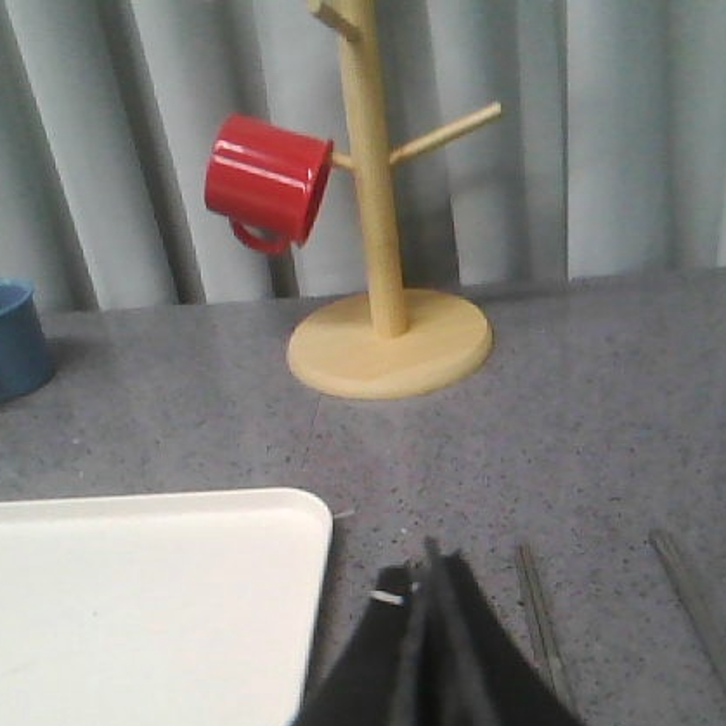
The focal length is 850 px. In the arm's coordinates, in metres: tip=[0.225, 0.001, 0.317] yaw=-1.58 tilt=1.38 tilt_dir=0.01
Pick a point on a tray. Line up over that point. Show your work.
Tray: pixel (84, 662)
Spot straight below the gripper: below the image
Gap right in the image ≈ -0.183 m
Gap up in the image ≈ 0.188 m
Image right, in the arm's axes = (cos(yaw), sin(yaw)) = (cos(-1.58), sin(-1.58)) = (-0.009, -1.000)
Image up, in the arm's axes = (-sin(yaw), cos(yaw)) = (1.000, -0.009)
Move = gap right × image right + gap up × image up = -0.183 × (-0.009, -1.000) + 0.188 × (1.000, -0.009) = (0.190, 0.181) m
Target = tip + move = (0.225, 0.001) + (0.190, 0.181) = (0.415, 0.182) m
Length of the move = √(0.190² + 0.181²) = 0.262 m
Lined up to begin with (within 0.02 m)? 0.262 ≥ 0.02, so no
